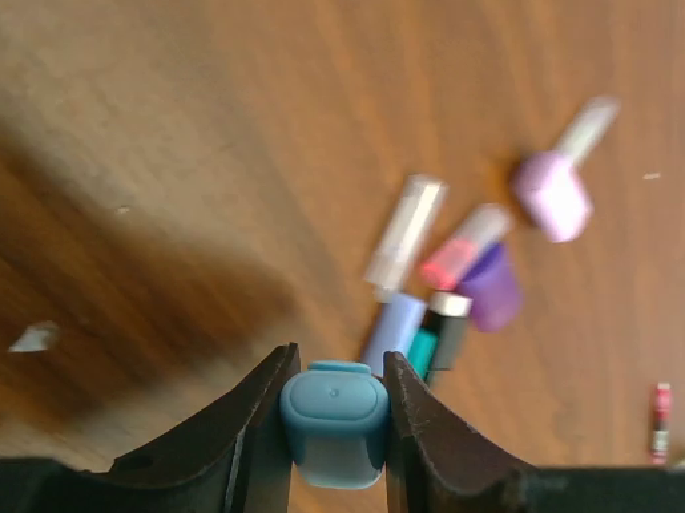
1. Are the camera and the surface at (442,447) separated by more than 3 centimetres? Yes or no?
Yes
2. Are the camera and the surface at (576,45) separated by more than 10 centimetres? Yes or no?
Yes
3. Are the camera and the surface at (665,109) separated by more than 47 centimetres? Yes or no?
No
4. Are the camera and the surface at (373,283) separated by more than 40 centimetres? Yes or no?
No
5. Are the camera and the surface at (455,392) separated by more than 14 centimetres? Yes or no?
Yes
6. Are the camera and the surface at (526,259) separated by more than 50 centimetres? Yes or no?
No
